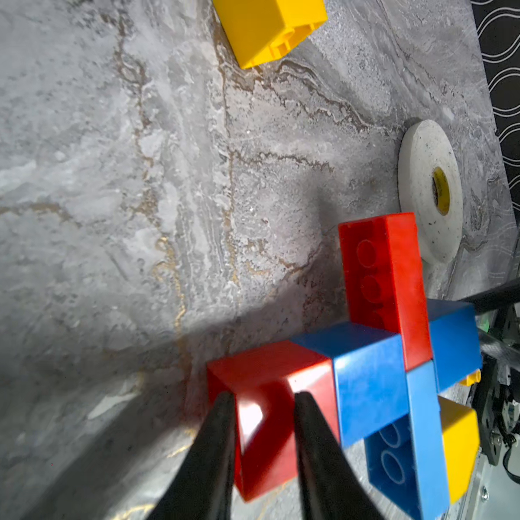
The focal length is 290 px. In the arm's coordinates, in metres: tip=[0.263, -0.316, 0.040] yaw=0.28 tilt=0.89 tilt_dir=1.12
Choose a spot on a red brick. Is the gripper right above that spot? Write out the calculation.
Red brick: at (269, 450)
Going straight down, the gripper lands at: (268, 410)
Error right in the image ~ -0.002 m
Error up in the image ~ -0.010 m
Image right, in the arm's axes = (cos(yaw), sin(yaw)) = (cos(0.28), sin(0.28)) = (0.961, 0.276)
Image up, in the arm's axes = (-sin(yaw), cos(yaw)) = (-0.276, 0.961)
Move = error right * image right + error up * image up = -0.002 * (0.961, 0.276) + (-0.010) * (-0.276, 0.961) = (0.001, -0.010) m
New position = tip + move = (0.263, -0.316) + (0.001, -0.010) = (0.264, -0.326) m
Length of the move = sqrt(0.001**2 + (-0.010)**2) = 0.010 m
Lined up (within 0.02 m)? 0.010 < 0.02, so yes
